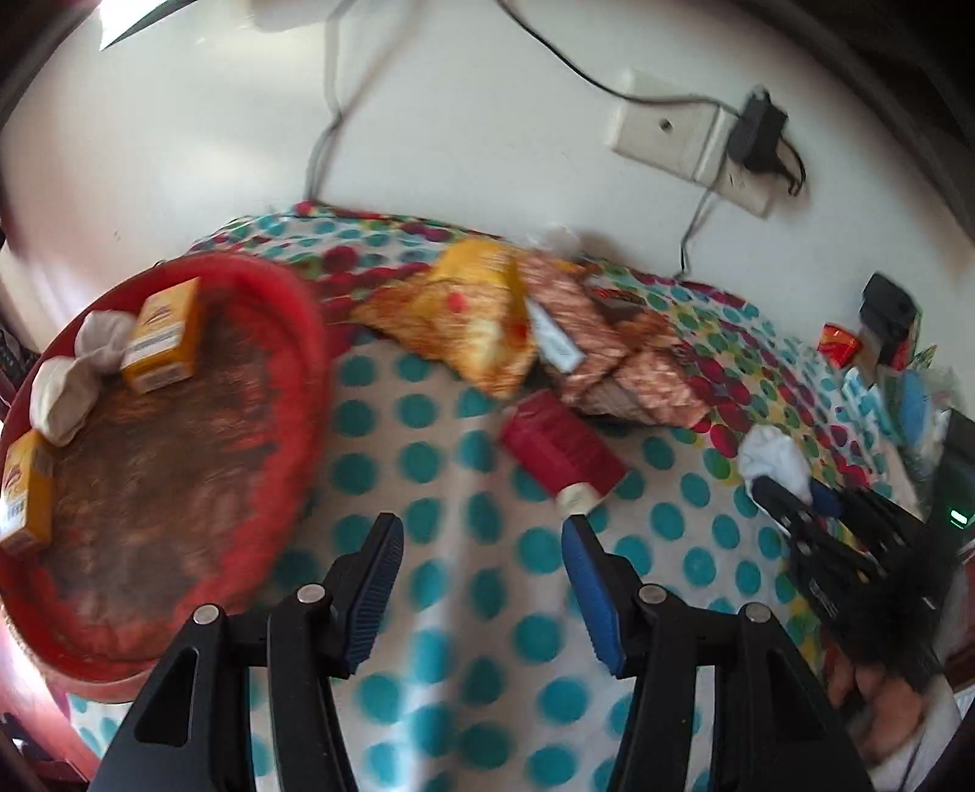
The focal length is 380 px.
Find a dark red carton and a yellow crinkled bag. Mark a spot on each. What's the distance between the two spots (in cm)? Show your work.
Dark red carton: at (562, 452), depth ~ 17.2 cm
Yellow crinkled bag: at (470, 317), depth ~ 21.9 cm
Difference across the image ~ 8.9 cm
Depth difference = 21.9 - 17.2 = 4.7 cm
Straight-line distance = sqrt(difference across the image**2 + depth difference**2) = sqrt(8.9**2 + 4.7**2) = 10.1 cm
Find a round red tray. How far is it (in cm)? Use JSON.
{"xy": [291, 342], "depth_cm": 22.4}
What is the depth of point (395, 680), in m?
0.128
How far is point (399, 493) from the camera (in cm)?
18.0
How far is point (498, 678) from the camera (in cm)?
13.4
